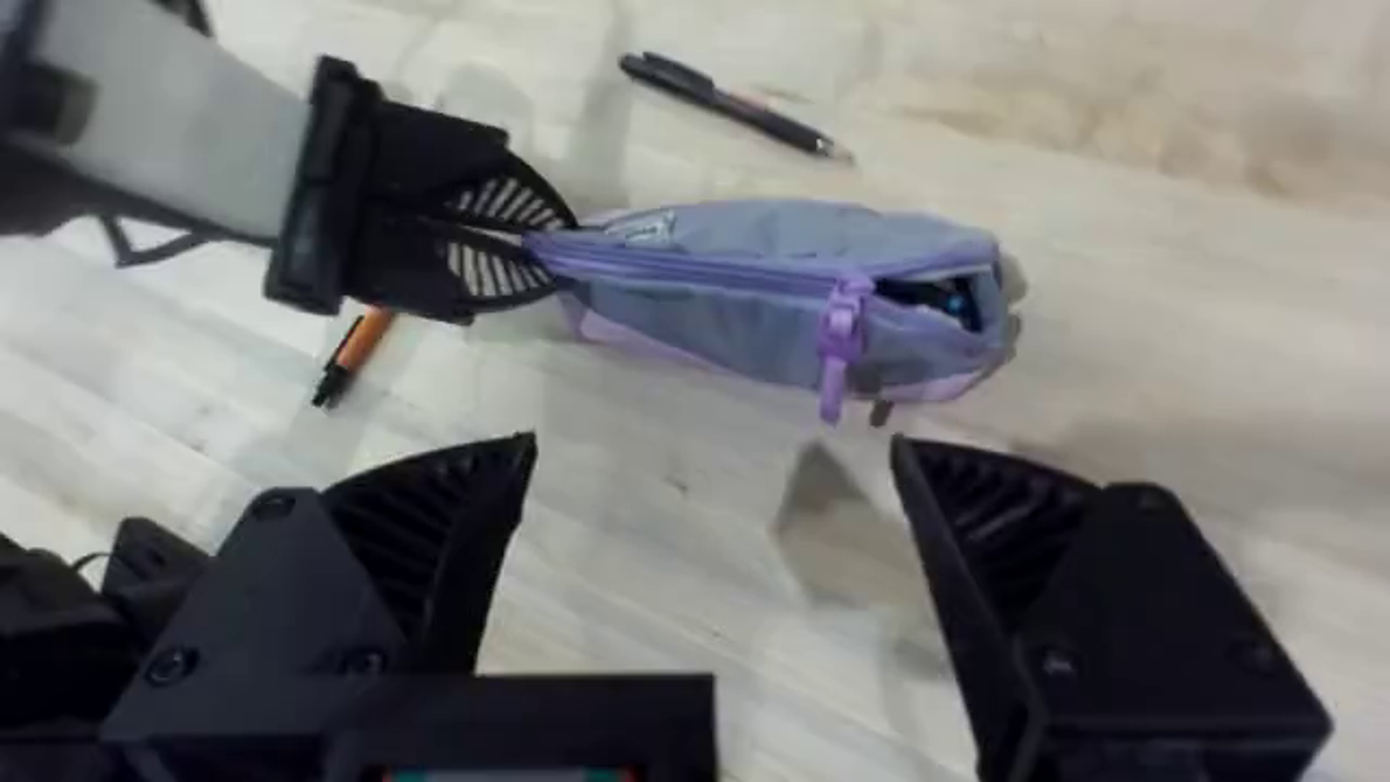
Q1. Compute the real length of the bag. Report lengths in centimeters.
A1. 21.3 cm

